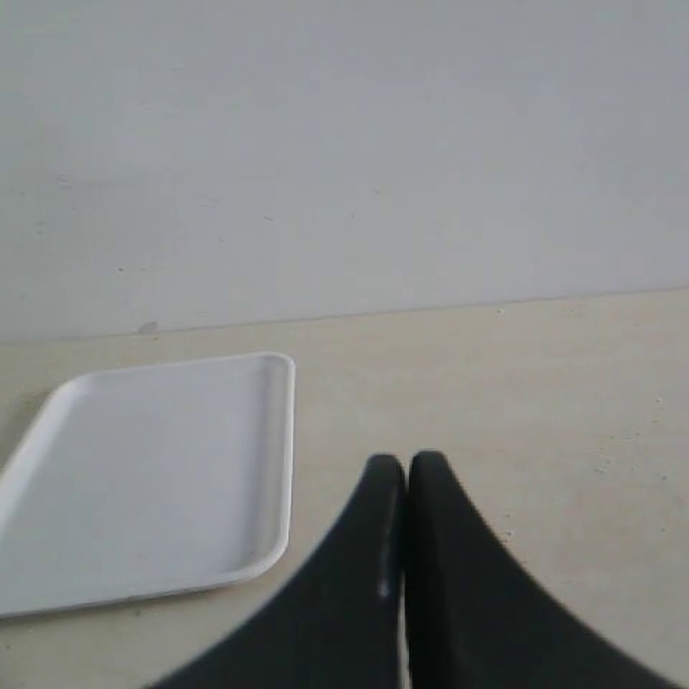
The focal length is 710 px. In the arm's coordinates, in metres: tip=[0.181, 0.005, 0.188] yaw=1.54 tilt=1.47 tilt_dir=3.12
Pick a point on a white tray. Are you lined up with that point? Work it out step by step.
White tray: at (144, 487)
Spot straight below the gripper: below the image
Offset right in the image: about -0.191 m
Offset up in the image: about 0.278 m
Image right, in the arm's axes = (cos(yaw), sin(yaw)) = (cos(1.54), sin(1.54)) = (0.031, 1.000)
Image up, in the arm's axes = (-sin(yaw), cos(yaw)) = (-1.000, 0.031)
Move = offset right * image right + offset up * image up = -0.191 * (0.031, 1.000) + 0.278 * (-1.000, 0.031) = (-0.284, -0.182) m
Target = tip + move = (0.181, 0.005) + (-0.284, -0.182) = (-0.103, -0.177) m
Length of the move = sqrt((-0.284)^2 + (-0.182)^2) = 0.337 m
Lined up (within 0.02 m)? 0.337 >= 0.02, so no
